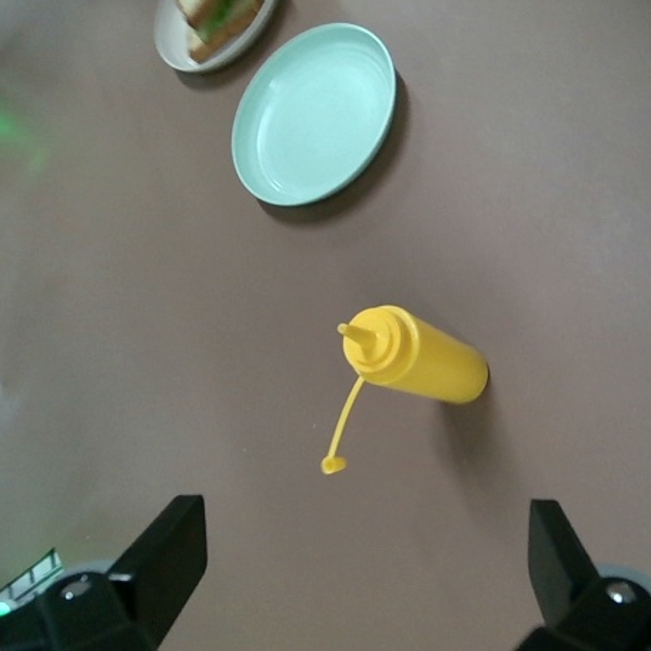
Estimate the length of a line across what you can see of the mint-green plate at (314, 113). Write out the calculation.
True size: about 19.6 cm
Edges: (245, 185), (383, 46)
Size in pixels = sqrt((383 - 245)^2 + (185 - 46)^2) = 196 px
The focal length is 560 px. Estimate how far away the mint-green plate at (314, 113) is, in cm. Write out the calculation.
Depth = focal length * true size / size in pixels = 560 * 19.6 / 196 = 56.0 cm
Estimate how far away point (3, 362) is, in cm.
73.8
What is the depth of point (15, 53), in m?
0.93
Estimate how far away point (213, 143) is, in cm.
64.7
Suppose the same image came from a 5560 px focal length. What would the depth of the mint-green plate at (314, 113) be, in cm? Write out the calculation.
Depth = focal length * true size / size in pixels = 5560 * 19.6 / 196 = 556.0 cm
